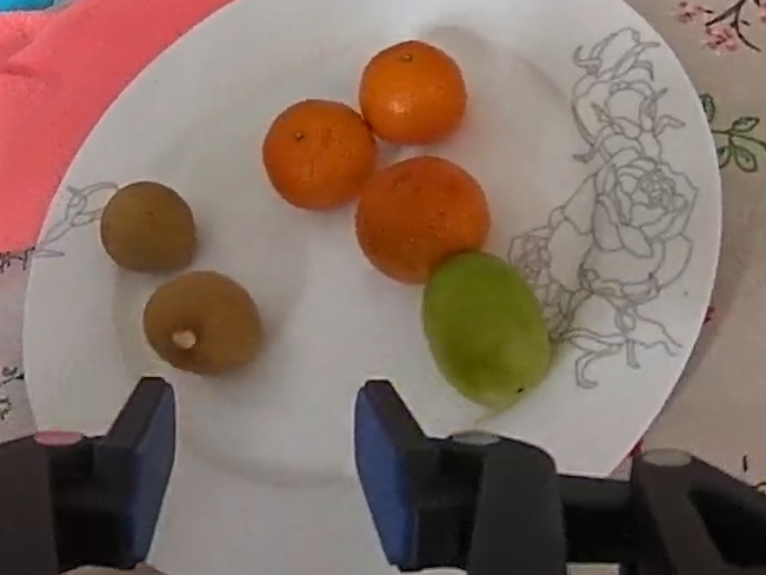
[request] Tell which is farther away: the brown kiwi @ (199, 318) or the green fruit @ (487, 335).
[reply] the brown kiwi
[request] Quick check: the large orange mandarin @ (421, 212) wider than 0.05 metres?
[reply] no
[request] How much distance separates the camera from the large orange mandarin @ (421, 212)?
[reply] 0.208 metres
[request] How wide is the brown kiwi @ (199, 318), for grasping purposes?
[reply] 0.030 metres
